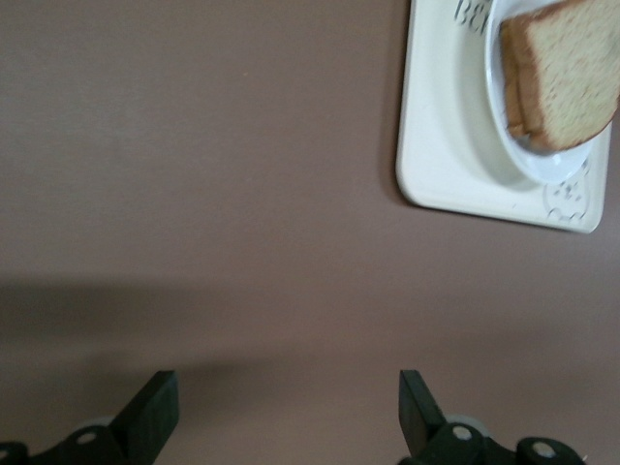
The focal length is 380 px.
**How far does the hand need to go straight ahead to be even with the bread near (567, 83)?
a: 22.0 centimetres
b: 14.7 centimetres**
a

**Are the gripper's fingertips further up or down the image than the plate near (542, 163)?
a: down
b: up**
a

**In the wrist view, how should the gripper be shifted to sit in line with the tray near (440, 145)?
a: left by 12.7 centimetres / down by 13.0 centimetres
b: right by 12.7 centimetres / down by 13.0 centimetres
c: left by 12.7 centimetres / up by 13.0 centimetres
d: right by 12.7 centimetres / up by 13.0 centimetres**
d

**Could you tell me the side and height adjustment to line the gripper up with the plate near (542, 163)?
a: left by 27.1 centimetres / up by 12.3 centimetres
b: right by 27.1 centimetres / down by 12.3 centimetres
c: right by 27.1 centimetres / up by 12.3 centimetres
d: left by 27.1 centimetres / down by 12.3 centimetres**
c

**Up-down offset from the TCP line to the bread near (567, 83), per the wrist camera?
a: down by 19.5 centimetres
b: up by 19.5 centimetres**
b

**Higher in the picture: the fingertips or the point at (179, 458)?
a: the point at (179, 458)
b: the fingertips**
b

